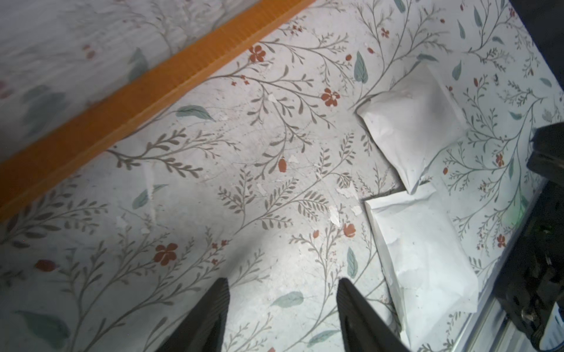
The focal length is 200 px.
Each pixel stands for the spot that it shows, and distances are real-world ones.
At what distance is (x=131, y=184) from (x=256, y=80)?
11.8 centimetres

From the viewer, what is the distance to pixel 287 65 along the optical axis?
0.584 ft

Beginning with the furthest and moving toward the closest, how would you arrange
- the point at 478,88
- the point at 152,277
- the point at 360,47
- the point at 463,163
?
1. the point at 478,88
2. the point at 463,163
3. the point at 360,47
4. the point at 152,277

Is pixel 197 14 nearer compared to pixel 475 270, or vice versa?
pixel 197 14

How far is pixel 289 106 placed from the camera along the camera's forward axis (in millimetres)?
173

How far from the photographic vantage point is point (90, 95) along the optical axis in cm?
13.1

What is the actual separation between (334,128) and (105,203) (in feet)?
0.594

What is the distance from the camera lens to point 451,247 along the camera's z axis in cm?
17.7

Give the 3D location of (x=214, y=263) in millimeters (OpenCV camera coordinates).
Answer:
(-47, 59, 140)

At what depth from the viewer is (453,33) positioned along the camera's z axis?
0.830 ft

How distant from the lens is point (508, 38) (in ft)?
0.941

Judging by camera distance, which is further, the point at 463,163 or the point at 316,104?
the point at 463,163

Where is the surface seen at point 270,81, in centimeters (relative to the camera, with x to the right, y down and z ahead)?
(-1.0, -7.7, 17.1)

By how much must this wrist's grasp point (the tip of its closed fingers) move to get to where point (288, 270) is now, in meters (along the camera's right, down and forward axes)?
(0.006, 0.019, 0.059)

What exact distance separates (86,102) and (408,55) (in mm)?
300

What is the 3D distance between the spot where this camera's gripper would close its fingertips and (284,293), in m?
0.065

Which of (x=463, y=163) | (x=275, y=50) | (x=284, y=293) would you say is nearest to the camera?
(x=284, y=293)

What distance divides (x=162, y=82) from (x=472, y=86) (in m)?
0.345

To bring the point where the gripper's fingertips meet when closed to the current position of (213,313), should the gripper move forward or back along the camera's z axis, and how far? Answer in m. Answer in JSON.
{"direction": "back", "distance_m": 0.020}

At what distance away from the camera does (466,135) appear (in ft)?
0.768

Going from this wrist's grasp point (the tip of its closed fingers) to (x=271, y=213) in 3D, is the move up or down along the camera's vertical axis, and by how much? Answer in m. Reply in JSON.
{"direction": "up", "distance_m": 0.022}

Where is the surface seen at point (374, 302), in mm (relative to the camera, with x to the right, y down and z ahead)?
(81, 104, 173)

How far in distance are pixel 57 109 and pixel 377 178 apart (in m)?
0.247

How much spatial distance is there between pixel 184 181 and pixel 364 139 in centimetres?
16.3

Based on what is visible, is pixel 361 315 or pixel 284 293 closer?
pixel 361 315

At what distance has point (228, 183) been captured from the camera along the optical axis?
0.150 metres

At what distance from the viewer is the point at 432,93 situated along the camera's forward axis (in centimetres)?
20.5
